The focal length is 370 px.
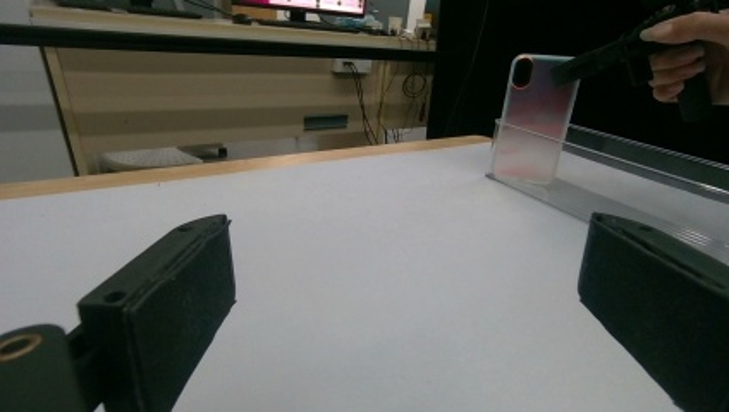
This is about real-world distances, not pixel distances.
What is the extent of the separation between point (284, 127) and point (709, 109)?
135.6 cm

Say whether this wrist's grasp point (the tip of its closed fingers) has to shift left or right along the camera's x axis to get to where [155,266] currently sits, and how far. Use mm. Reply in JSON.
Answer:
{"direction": "left", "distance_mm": 48}

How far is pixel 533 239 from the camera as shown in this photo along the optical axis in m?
0.34

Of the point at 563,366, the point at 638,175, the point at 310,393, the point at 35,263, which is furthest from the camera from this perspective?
the point at 638,175

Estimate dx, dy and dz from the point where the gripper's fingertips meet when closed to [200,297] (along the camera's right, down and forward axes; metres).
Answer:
(-0.044, 0.012, -0.036)

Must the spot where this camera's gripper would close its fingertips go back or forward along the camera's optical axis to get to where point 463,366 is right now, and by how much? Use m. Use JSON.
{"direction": "forward", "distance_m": 0.091}

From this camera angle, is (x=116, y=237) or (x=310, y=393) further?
(x=116, y=237)

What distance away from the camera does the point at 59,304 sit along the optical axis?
21.7cm

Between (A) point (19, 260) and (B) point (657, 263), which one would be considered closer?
(B) point (657, 263)

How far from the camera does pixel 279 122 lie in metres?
1.50

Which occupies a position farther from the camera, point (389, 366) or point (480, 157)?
point (480, 157)

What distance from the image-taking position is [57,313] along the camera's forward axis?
0.692 ft

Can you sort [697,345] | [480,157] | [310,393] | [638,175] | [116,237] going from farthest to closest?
[480,157] > [638,175] > [116,237] > [310,393] > [697,345]

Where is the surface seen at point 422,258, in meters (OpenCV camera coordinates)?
(0.045, 0.042, 0.298)

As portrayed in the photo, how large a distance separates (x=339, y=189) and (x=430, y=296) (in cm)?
18.5

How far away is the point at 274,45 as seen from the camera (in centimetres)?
114.0

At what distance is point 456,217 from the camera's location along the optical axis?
0.37 m

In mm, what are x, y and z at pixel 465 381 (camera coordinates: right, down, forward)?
(53, 93, 195)

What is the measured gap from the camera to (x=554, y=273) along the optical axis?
0.29 meters

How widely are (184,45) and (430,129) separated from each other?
3.162 feet

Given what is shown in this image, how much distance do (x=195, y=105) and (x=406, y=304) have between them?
51.47 inches

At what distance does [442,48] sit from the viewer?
4.760 feet

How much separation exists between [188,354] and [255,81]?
4.719 feet

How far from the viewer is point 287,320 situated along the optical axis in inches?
8.83

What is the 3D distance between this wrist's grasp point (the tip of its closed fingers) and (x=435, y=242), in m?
0.22

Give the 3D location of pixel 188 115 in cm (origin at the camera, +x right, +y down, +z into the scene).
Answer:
(-62.7, -32.0, 131.9)

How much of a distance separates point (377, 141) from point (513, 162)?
131.8 centimetres
